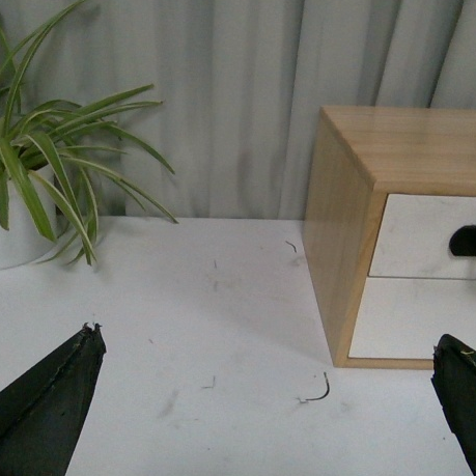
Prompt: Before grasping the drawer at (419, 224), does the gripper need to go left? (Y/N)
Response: N.

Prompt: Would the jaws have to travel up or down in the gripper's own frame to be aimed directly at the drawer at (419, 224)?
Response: Down.

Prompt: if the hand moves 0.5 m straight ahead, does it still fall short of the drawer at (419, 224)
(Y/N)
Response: N.

